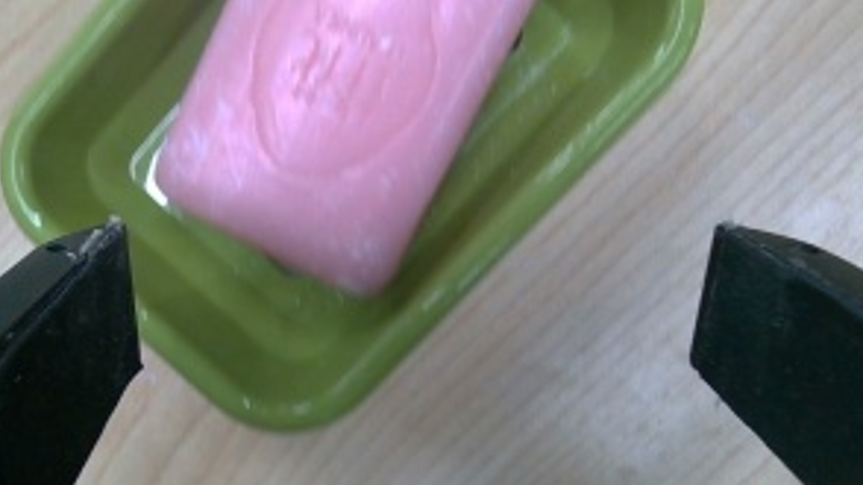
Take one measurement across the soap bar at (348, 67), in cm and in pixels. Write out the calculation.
Actual size: about 5.0 cm
Opposite edges: (227, 6), (468, 127)
Apparent size = sqrt((468 - 227)^2 + (127 - 6)^2) = 270 px
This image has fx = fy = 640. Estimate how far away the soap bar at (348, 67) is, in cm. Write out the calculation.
Distance = focal length * actual size / apparent size = 640 * 5.0 / 270 = 11.9 cm
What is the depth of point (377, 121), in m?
0.116
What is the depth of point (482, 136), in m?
0.150
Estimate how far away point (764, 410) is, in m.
0.084
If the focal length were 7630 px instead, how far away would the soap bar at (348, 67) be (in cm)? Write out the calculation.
Distance = focal length * actual size / apparent size = 7630 * 5.0 / 270 = 141.3 cm
